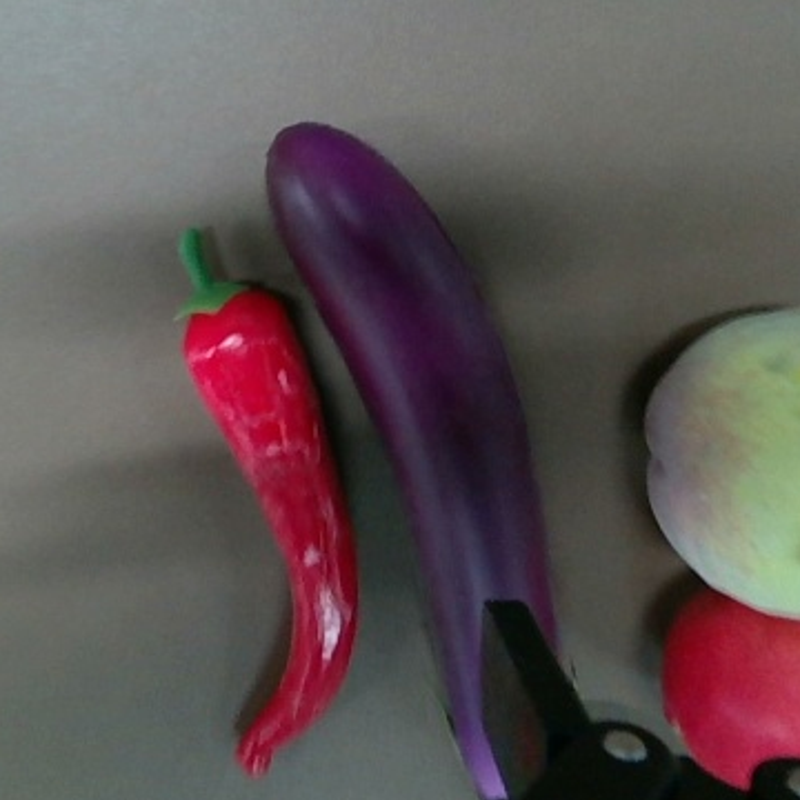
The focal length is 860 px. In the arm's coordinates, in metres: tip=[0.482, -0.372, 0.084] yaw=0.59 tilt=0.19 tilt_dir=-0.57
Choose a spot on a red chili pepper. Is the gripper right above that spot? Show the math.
Red chili pepper: pixel (245, 358)
Spot straight below the gripper: (225, 446)
Gap right in the picture ≈ 0.006 m
Gap up in the picture ≈ 0.026 m
Picture right, in the arm's axes = (cos(yaw), sin(yaw)) = (cos(0.59), sin(0.59)) = (0.831, 0.556)
Picture up, in the arm's axes = (-sin(yaw), cos(yaw)) = (-0.556, 0.831)
Move = gap right × picture right + gap up × picture up = 0.006 × (0.831, 0.556) + 0.026 × (-0.556, 0.831) = (-0.009, 0.025) m
New position = tip + move = (0.482, -0.372) + (-0.009, 0.025) = (0.473, -0.347) m
Distance to move = √((-0.009)² + 0.025²) = 0.027 m
Lined up (within 0.02 m)? 0.027 ≥ 0.02, so no
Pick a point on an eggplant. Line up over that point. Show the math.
Eggplant: pixel (398, 303)
Spot straight below the gripper: (225, 446)
Gap right in the picture ≈ 0.044 m
Gap up in the picture ≈ 0.044 m
Picture right, in the arm's axes = (cos(yaw), sin(yaw)) = (cos(0.59), sin(0.59)) = (0.831, 0.556)
Picture up, in the arm's axes = (-sin(yaw), cos(yaw)) = (-0.556, 0.831)
Move = gap right × picture right + gap up × picture up = 0.044 × (0.831, 0.556) + 0.044 × (-0.556, 0.831) = (0.012, 0.061) m
New position = tip + move = (0.482, -0.372) + (0.012, 0.061) = (0.494, -0.311) m
Distance to move = √(0.012² + 0.061²) = 0.062 m
Lined up before the move (within 0.02 m)? 0.062 ≥ 0.02, so no
